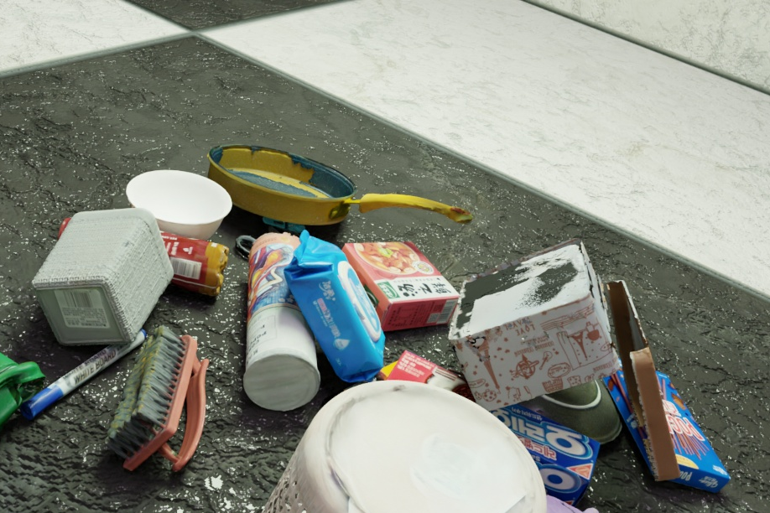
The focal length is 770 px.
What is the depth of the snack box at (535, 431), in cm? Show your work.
Edges: (378, 373), (591, 477)
Physical span parallel to the image plane: about 22.5 cm
Apparent span = sqrt((591 - 378)^2 + (477 - 373)^2) = 237 px
Distance from the camera = focal length * physical span / apparent span = 770 * 22.5 / 237 = 73.1 cm
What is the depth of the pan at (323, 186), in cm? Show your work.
Edges: (215, 148), (467, 223)
Physical span parallel to the image plane: about 33.3 cm
Apparent span = sqrt((467 - 215)^2 + (223 - 148)^2) = 263 px
Distance from the camera = focal length * physical span / apparent span = 770 * 33.3 / 263 = 97.5 cm
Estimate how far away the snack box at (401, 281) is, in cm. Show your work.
Edges: (343, 246), (447, 323)
Physical span parallel to the image plane: about 15.1 cm
Apparent span = sqrt((447 - 343)^2 + (323 - 246)^2) = 129 px
Distance from the camera = focal length * physical span / apparent span = 770 * 15.1 / 129 = 90.1 cm
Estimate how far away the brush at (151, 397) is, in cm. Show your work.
Edges: (184, 335), (132, 470)
Physical span parallel to the image plane: about 12.7 cm
Apparent span = sqrt((184 - 132)^2 + (470 - 335)^2) = 145 px
Distance from the camera = focal length * physical span / apparent span = 770 * 12.7 / 145 = 67.4 cm
